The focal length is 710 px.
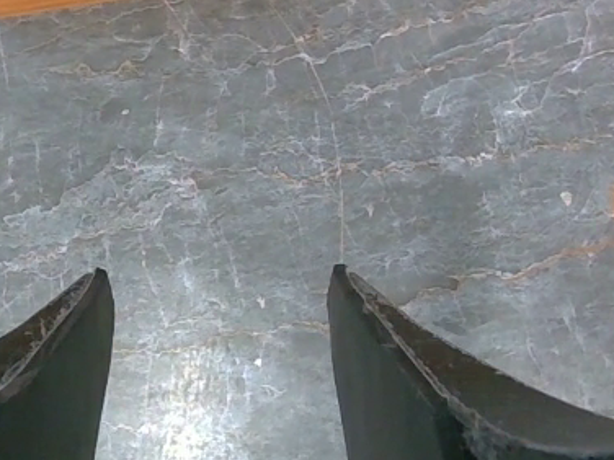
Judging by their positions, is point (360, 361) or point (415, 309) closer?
point (360, 361)

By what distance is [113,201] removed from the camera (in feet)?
1.02

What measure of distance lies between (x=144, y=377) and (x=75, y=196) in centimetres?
8.9

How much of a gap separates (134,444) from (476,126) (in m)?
0.19

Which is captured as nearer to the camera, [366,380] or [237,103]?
[366,380]

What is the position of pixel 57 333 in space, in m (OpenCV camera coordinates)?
(-0.038, 0.016, 0.104)

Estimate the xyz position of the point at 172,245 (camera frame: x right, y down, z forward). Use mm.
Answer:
(-59, 7, 301)

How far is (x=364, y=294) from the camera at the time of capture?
131mm

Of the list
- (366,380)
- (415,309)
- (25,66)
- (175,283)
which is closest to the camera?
(366,380)

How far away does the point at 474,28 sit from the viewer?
0.29 metres

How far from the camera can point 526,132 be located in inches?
11.09

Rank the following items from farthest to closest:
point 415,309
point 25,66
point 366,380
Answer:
point 25,66 > point 415,309 > point 366,380

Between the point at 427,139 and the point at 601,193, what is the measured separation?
66mm

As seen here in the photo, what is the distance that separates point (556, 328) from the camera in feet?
0.88

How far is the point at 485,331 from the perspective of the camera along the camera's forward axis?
0.27m

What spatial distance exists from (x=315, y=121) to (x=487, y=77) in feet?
0.23

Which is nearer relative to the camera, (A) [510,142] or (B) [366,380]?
(B) [366,380]

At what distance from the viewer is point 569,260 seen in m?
0.27

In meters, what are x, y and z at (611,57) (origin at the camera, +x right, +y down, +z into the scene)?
(0.115, -0.066, 0.281)

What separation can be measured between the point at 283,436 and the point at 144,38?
7.41 inches

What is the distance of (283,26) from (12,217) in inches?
6.05

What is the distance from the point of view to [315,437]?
0.28 m

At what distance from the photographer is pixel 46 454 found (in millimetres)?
93
